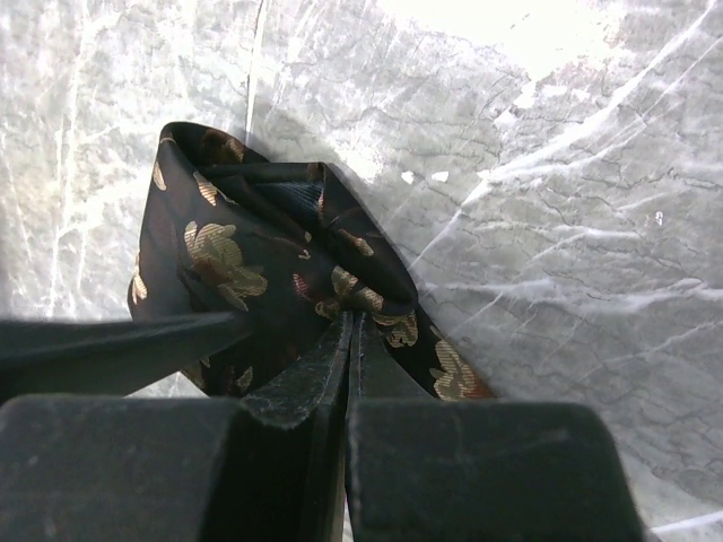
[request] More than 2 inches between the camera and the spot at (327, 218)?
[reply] yes
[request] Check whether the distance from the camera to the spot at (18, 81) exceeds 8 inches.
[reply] yes
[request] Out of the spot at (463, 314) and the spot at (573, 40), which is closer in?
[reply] the spot at (573, 40)
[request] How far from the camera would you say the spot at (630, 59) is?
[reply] 3.8 inches
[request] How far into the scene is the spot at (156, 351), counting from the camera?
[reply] 5.0 inches
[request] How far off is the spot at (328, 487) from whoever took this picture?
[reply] 2.5 inches
